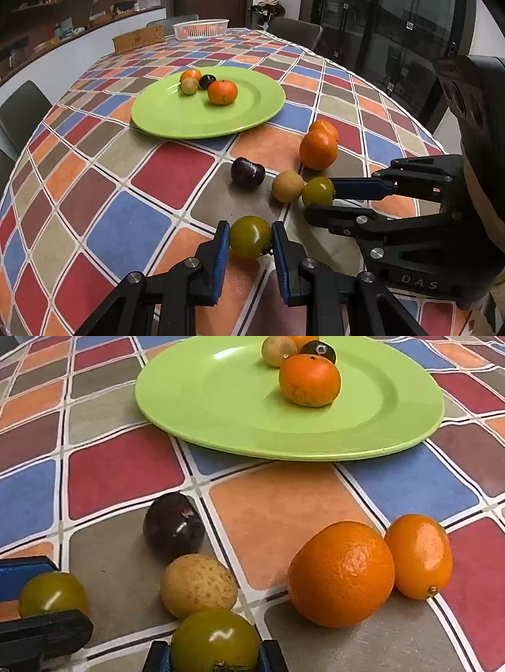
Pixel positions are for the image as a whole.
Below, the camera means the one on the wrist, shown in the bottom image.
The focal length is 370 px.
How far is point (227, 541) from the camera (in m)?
0.166
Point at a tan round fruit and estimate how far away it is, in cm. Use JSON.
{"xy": [198, 586], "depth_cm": 12.7}
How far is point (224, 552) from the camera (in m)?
0.162
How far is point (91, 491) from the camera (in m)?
0.198
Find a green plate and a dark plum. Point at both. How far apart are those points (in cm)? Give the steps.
Green plate: at (239, 409), depth ~ 22.7 cm
Dark plum: at (174, 525), depth ~ 15.0 cm
Difference across the image ~ 8.8 cm
Depth difference = 22.7 - 15.0 = 7.7 cm
Straight-line distance = sqrt(difference across the image**2 + depth difference**2) = sqrt(8.8**2 + 7.7**2) = 11.7 cm
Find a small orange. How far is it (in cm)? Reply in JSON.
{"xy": [418, 555], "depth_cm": 12.2}
